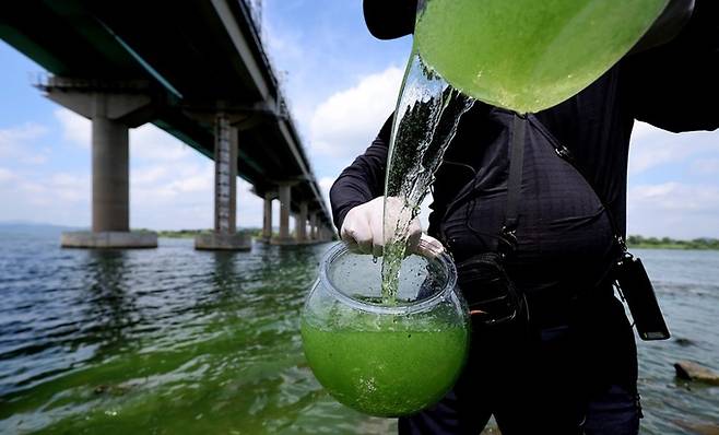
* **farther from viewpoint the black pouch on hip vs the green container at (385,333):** black pouch on hip
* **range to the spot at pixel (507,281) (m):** 0.76
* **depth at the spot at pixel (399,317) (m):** 0.65
